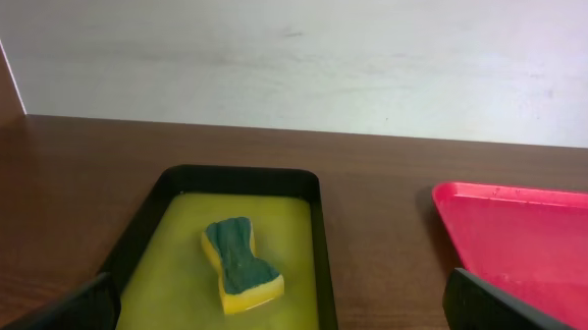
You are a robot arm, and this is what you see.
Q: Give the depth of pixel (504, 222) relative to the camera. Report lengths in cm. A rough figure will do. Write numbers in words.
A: forty centimetres
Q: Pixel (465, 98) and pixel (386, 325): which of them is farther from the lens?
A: pixel (465, 98)
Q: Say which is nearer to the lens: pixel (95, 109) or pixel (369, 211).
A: pixel (369, 211)
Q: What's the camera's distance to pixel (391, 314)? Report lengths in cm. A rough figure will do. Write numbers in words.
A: twenty-eight centimetres
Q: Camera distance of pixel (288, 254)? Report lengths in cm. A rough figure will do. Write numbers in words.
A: thirty-four centimetres
